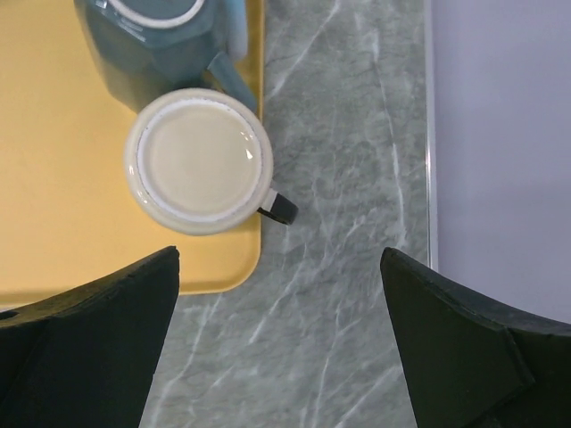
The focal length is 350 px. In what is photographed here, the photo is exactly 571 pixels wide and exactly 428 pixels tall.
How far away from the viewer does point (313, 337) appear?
12.59 inches

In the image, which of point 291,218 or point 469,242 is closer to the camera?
point 291,218

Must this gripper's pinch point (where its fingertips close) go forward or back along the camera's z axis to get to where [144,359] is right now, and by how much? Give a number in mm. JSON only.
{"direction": "back", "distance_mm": 36}

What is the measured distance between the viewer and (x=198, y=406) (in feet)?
0.94

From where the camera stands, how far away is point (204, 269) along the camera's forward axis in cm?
28.0

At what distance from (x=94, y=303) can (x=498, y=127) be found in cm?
36.4

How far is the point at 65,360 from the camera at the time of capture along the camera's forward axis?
0.248 ft

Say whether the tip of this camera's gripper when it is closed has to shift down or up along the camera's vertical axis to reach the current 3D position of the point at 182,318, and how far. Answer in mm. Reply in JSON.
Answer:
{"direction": "down", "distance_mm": 66}

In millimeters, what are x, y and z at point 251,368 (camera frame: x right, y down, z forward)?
(-35, 135, 300)

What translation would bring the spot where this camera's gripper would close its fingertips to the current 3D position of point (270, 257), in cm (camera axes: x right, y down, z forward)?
(-1.3, 2.0, 15.3)

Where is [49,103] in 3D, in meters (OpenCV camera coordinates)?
(-0.167, -0.075, 0.240)

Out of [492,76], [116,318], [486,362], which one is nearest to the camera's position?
[486,362]

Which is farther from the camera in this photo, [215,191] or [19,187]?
[19,187]

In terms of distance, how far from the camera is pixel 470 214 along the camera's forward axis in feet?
1.21

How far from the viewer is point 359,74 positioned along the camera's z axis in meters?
0.33

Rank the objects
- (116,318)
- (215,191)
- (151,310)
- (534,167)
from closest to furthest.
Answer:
1. (116,318)
2. (151,310)
3. (215,191)
4. (534,167)

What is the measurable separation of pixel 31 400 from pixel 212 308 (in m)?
0.22

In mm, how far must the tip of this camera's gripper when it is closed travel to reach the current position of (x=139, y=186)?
87

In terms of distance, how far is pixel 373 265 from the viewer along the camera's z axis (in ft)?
1.11

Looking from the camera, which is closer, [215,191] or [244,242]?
[215,191]

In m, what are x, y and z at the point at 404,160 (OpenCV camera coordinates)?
(0.112, -0.052, 0.348)

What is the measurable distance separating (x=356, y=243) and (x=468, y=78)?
0.21 metres

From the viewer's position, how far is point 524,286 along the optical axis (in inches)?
12.56

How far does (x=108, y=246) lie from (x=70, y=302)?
18.8 cm

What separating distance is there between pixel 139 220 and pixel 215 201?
98 millimetres

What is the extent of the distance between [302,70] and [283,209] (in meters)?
0.14

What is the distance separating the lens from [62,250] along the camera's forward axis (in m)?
0.25
